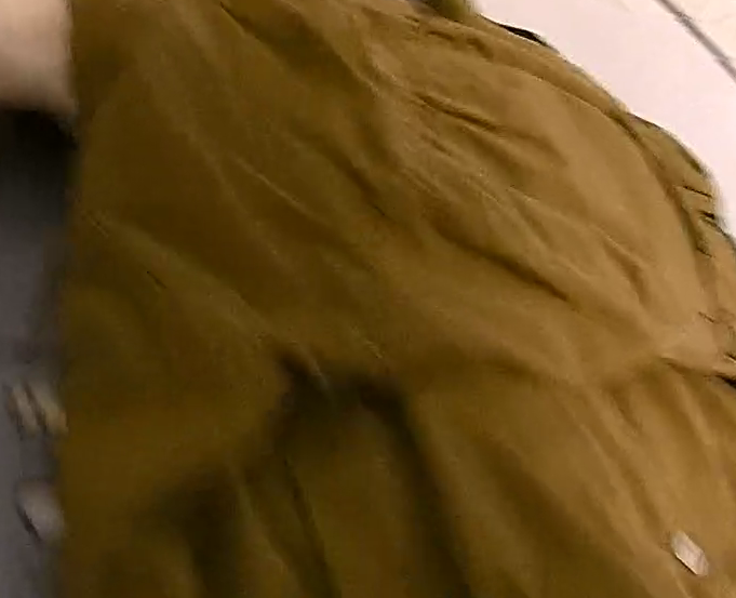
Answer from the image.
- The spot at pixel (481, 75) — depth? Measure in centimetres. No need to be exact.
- 32 centimetres.
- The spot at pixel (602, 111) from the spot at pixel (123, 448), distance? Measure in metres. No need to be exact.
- 0.34 metres.
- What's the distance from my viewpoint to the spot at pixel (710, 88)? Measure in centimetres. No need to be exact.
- 63 centimetres.
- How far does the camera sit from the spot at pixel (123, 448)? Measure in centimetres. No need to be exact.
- 13 centimetres.
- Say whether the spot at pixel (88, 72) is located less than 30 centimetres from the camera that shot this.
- Yes.
